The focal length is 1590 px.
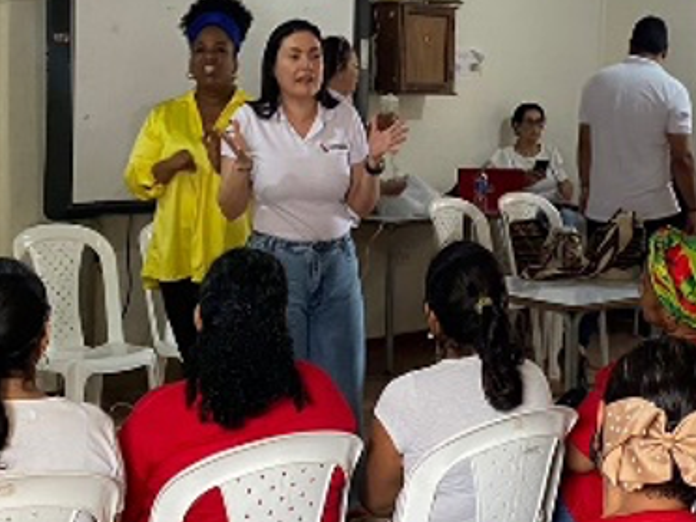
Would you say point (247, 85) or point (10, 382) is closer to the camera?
point (10, 382)

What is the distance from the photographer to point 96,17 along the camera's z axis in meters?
6.35

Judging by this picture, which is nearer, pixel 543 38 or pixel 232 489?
pixel 232 489

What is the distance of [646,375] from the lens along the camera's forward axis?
223cm

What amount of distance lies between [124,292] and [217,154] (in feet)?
7.67

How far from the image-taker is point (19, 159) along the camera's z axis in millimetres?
6356

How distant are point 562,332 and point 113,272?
2.04 m

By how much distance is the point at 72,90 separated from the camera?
632cm

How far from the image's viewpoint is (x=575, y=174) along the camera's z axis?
8.98 m

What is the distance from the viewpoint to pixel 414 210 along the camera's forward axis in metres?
7.33

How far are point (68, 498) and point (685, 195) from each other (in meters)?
4.91

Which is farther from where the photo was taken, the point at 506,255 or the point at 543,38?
the point at 543,38

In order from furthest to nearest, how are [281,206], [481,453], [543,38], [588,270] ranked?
[543,38]
[588,270]
[281,206]
[481,453]

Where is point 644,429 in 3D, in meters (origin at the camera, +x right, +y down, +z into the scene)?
(0.39, 0.22, 2.05)

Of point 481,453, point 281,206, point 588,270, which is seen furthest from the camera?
point 588,270

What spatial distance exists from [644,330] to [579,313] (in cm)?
149

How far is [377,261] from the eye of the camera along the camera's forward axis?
7839 millimetres

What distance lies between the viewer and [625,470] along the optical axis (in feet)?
6.70

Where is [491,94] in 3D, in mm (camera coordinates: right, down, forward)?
(765, -887, 8484)

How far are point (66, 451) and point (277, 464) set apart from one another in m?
0.34

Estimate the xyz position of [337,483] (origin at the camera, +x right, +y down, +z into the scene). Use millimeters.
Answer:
(-17, 387, 2764)

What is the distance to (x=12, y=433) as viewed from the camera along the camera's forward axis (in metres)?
2.56

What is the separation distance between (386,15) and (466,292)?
4710 mm
